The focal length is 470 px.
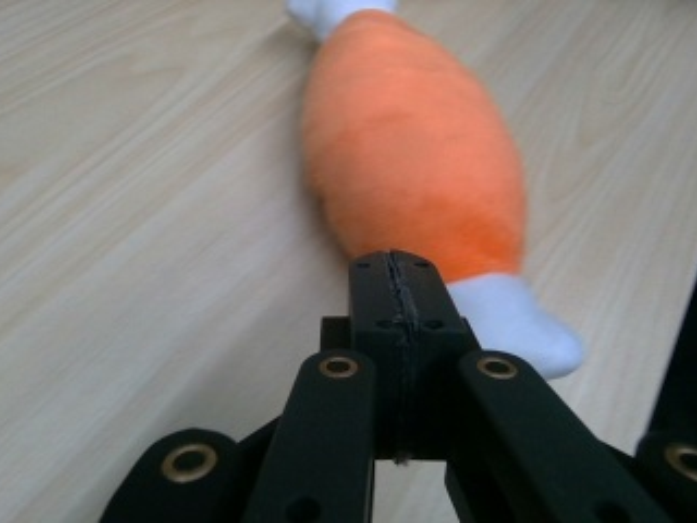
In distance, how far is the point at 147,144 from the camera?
19.2cm

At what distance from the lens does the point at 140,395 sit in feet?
0.487

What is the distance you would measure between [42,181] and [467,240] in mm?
157

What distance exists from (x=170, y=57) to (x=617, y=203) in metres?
0.216

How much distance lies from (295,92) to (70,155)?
0.322 ft

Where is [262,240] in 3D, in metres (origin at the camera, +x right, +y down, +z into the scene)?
(-0.033, -0.008, 0.180)

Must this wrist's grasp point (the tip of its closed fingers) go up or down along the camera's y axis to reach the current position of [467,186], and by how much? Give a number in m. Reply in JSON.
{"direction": "up", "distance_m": 0.031}

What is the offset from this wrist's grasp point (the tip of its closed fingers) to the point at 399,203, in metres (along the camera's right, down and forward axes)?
(0.007, -0.026, 0.036)

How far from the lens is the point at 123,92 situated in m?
0.203

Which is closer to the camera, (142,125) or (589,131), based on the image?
(142,125)

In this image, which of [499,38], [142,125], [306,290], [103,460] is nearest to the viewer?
[103,460]

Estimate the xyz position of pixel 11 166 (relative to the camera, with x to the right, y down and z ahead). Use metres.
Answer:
(-0.128, -0.036, 0.178)

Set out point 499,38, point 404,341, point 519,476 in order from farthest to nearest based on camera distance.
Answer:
point 499,38
point 404,341
point 519,476

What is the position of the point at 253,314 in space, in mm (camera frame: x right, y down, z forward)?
(-33, 19, 166)

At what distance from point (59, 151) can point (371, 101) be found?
124 mm

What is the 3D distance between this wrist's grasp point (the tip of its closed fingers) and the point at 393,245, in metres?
0.039

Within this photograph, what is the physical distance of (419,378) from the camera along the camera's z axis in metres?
0.080

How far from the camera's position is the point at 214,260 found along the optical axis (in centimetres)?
17.3

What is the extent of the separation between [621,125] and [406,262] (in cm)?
19.5

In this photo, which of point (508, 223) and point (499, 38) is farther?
point (499, 38)

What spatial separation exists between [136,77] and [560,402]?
0.704 feet

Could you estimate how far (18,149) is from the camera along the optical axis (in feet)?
0.597

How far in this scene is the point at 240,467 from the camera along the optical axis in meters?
0.057

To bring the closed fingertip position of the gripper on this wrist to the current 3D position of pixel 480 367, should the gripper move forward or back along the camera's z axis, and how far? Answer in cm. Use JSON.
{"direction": "back", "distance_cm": 4.1}

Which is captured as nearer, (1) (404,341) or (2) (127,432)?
(1) (404,341)

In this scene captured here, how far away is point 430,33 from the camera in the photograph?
25.4cm

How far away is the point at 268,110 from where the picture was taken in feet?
0.691
